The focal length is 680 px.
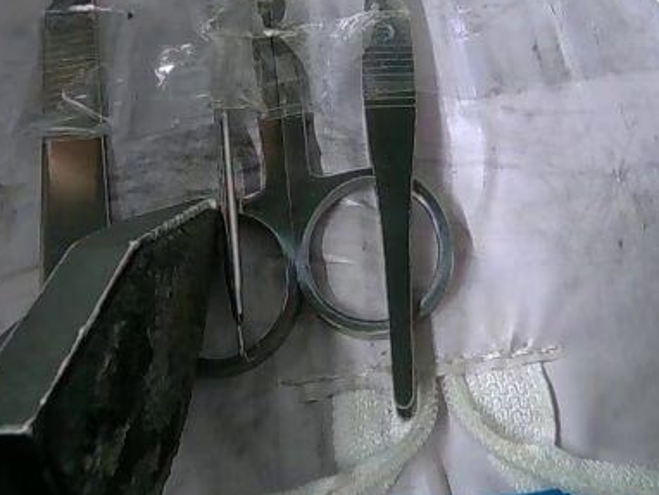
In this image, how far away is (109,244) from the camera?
0.076 meters

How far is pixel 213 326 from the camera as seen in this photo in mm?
99

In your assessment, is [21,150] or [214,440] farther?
[21,150]

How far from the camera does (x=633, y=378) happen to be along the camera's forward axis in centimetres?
8.8

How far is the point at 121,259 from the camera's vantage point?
0.072 meters

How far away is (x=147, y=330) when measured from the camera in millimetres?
76

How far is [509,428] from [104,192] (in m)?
0.069

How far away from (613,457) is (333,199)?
0.175ft

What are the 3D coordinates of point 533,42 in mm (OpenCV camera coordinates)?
(36, -36, 113)

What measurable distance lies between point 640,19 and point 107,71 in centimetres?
9.5

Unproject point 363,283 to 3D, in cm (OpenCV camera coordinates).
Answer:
(0.5, 0.5, 10.0)

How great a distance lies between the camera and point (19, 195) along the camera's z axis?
0.360 feet

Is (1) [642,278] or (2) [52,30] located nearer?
(1) [642,278]

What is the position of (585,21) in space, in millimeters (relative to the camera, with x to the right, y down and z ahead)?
(46, -40, 113)

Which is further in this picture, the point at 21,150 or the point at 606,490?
the point at 21,150

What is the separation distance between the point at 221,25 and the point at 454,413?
0.257 feet

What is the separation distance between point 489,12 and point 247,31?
0.044 meters

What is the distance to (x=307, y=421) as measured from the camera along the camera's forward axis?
0.093m

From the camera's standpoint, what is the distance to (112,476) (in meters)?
0.069

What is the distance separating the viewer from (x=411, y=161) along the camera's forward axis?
10.1 cm

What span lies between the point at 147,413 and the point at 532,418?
0.047 metres
